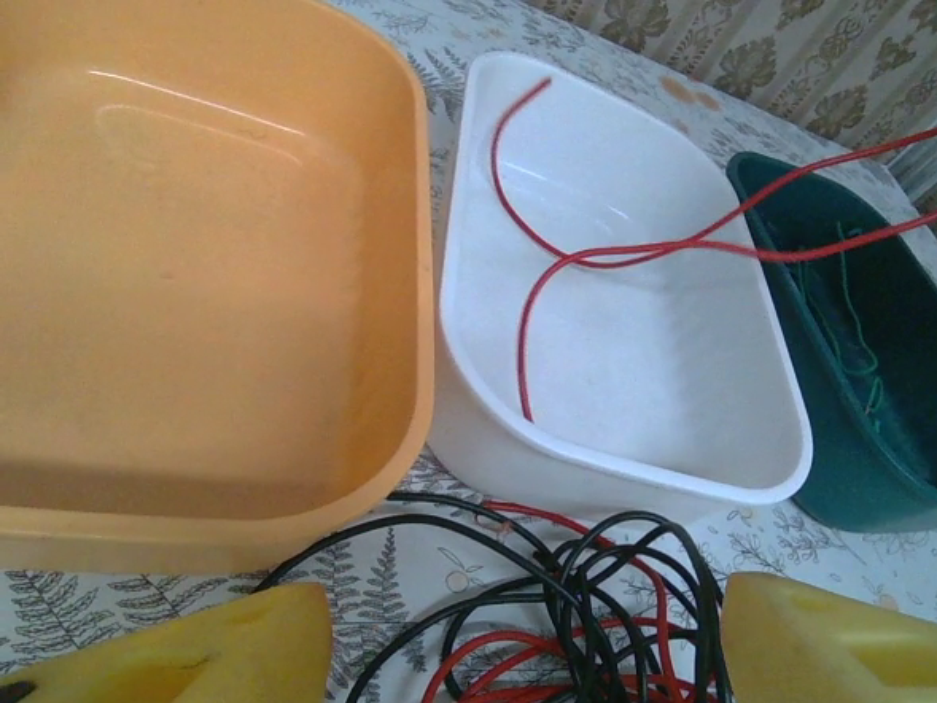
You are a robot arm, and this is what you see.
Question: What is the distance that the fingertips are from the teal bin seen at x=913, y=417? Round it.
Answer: 40 centimeters.

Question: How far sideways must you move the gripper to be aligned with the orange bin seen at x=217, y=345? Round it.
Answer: 11 centimeters to the left.

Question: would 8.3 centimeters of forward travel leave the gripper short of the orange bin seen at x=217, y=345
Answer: Yep.

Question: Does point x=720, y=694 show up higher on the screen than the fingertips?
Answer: Nope.

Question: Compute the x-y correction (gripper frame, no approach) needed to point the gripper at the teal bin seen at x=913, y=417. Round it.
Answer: 26 centimeters to the right; 12 centimeters down.

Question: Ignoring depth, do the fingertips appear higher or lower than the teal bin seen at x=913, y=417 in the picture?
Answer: Lower.

